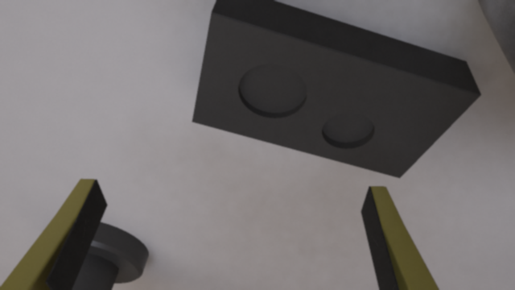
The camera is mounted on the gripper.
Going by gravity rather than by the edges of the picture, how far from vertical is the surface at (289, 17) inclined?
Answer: 0 degrees
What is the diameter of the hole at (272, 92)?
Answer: 2.9cm
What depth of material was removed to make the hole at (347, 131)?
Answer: 0.4cm
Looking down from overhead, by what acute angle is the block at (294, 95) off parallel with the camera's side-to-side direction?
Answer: 15 degrees
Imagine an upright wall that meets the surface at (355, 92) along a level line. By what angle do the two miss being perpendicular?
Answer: 0 degrees
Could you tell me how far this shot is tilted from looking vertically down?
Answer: 48 degrees
